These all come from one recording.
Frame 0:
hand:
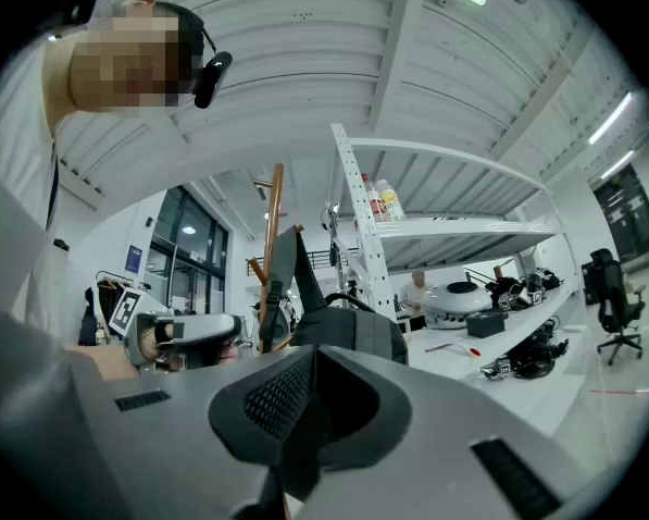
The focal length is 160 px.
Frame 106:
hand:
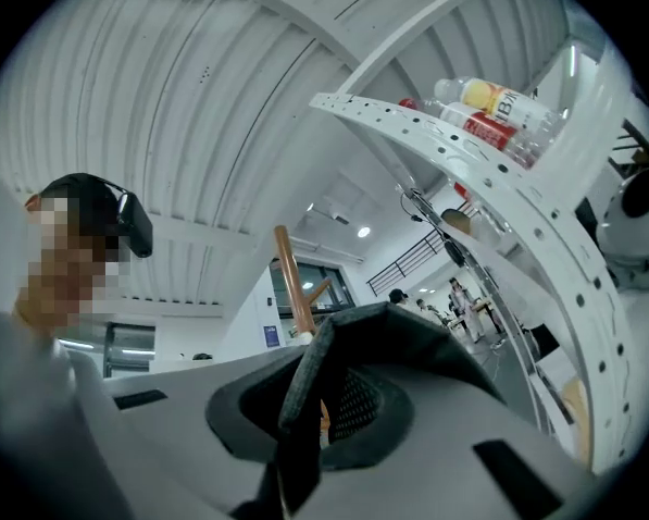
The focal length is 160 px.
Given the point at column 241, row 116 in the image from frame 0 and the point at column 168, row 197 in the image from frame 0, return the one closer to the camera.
point at column 241, row 116 in the image from frame 0
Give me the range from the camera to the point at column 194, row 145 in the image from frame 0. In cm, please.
115
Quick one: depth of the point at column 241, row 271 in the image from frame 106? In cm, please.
202
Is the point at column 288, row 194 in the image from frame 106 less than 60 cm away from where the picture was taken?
no
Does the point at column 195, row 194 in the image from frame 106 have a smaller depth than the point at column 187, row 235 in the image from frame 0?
yes
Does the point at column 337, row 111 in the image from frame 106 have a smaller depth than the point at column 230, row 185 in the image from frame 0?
yes
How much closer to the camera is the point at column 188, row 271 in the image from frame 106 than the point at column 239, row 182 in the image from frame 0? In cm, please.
182
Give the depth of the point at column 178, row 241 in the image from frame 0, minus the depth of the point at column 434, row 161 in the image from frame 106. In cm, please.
303
